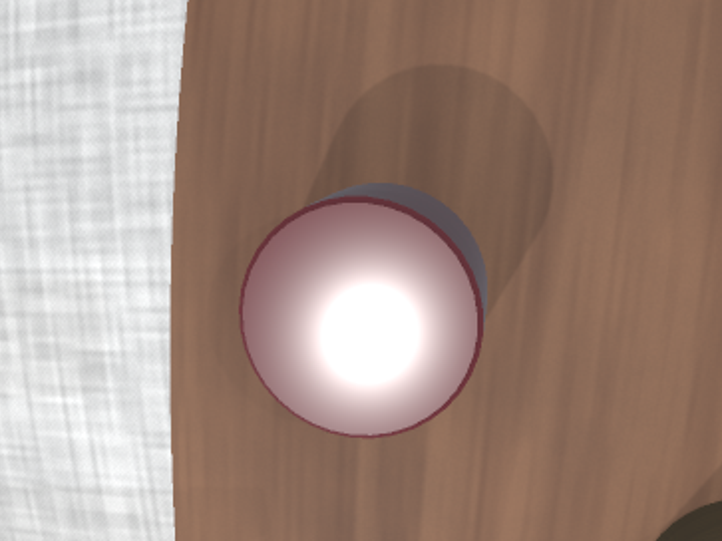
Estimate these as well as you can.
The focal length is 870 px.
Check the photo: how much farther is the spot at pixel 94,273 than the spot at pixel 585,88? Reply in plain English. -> Compared with the spot at pixel 585,88, the spot at pixel 94,273 is farther from the lens by 0.031 metres.
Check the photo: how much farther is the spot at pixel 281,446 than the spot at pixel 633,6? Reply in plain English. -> Compared with the spot at pixel 633,6, the spot at pixel 281,446 is farther from the lens by 0.036 metres.
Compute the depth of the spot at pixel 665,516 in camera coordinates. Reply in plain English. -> From the look of it, the spot at pixel 665,516 is 0.216 metres from the camera.
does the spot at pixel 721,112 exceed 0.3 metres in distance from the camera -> no
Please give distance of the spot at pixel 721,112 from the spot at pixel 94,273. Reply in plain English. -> The spot at pixel 94,273 lies at a distance from the spot at pixel 721,112 of about 0.168 metres.
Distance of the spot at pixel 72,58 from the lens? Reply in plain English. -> The spot at pixel 72,58 appears at a camera distance of 0.221 metres.
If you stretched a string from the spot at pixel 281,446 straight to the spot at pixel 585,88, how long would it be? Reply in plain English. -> In the real scene, the spot at pixel 281,446 and the spot at pixel 585,88 are separated by 0.122 metres, point to point.
